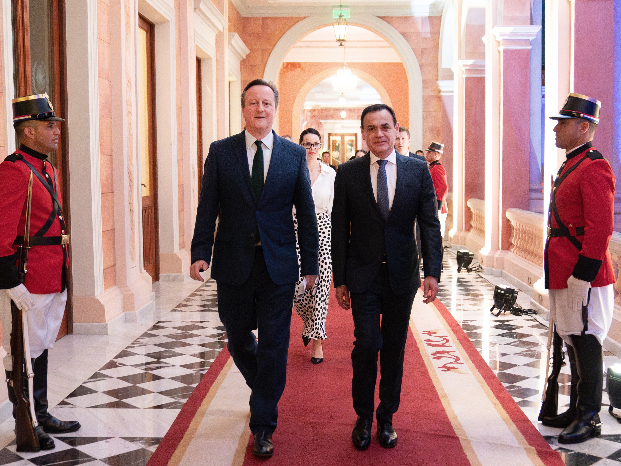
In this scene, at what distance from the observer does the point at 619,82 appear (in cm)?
631

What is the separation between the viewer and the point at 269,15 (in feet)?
53.1

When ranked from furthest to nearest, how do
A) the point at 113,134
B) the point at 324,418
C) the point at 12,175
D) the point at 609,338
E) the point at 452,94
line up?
the point at 452,94 → the point at 113,134 → the point at 609,338 → the point at 324,418 → the point at 12,175

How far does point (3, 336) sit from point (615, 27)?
613 centimetres

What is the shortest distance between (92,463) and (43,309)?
0.82 metres

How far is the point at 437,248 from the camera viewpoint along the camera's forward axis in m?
3.30

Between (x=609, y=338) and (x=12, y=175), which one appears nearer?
(x=12, y=175)

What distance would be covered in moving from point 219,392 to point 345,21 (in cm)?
1231

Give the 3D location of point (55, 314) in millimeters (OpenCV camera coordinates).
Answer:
(-1370, 436, 3530)

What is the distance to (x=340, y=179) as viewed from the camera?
341 centimetres

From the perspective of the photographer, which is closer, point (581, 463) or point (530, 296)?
point (581, 463)

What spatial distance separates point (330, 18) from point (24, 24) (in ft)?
39.7

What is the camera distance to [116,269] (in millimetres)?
6585

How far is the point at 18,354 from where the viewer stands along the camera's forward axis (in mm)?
3299

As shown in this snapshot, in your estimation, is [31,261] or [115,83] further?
[115,83]

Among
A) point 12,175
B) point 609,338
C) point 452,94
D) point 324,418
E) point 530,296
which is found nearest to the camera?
point 12,175

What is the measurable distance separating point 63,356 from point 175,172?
4.42 m

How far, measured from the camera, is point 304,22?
53.2ft

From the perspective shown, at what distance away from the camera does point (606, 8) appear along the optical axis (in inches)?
249

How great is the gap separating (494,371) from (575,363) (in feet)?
4.14

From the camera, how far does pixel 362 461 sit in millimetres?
3224

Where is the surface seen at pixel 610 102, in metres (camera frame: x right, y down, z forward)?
(2.81, -1.22, 6.20)

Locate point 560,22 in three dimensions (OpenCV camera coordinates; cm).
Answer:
(245, -206, 649)
